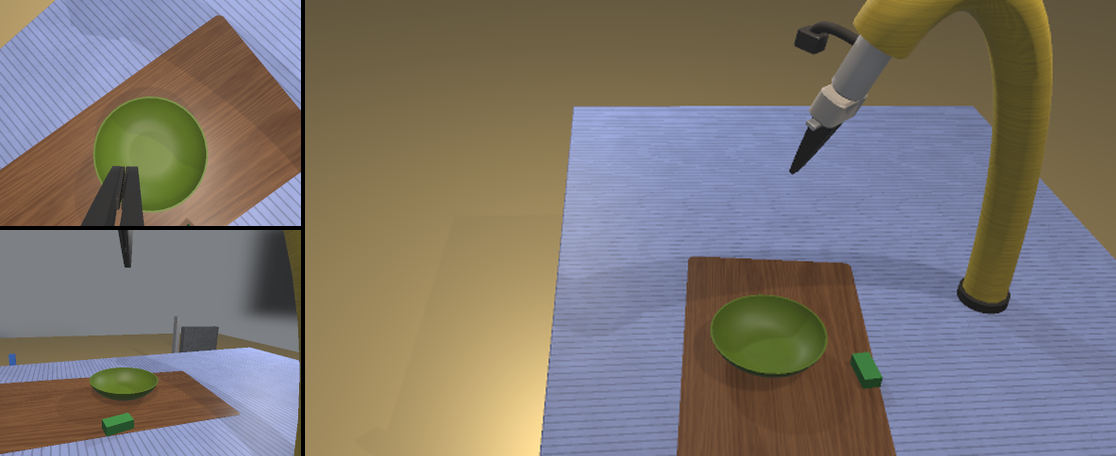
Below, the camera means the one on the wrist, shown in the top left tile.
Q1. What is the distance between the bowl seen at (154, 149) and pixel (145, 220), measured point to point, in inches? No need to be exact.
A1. They're about 5 inches apart.

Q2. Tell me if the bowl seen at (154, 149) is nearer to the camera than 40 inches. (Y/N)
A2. Y

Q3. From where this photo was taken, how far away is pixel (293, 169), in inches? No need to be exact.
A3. It's about 19 inches away.

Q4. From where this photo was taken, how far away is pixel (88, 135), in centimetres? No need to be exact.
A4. I'd say 50 centimetres.

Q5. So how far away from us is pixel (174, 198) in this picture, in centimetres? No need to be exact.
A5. I'd estimate 45 centimetres.

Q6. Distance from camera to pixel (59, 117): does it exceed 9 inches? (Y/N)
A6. Y

